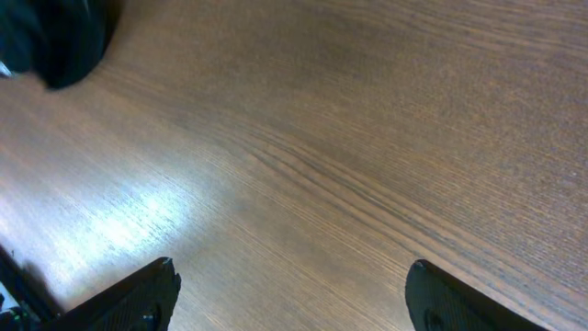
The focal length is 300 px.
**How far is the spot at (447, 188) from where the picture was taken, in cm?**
The depth is 23.7 centimetres.

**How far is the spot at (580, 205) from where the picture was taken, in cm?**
The depth is 20.4 centimetres.

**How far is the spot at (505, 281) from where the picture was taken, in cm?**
The depth is 21.6 centimetres.

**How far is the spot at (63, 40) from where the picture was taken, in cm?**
The depth is 39.7 centimetres.

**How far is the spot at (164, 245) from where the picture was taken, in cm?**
The depth is 34.4 centimetres.

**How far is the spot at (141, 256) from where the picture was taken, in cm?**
The depth is 35.6 centimetres.

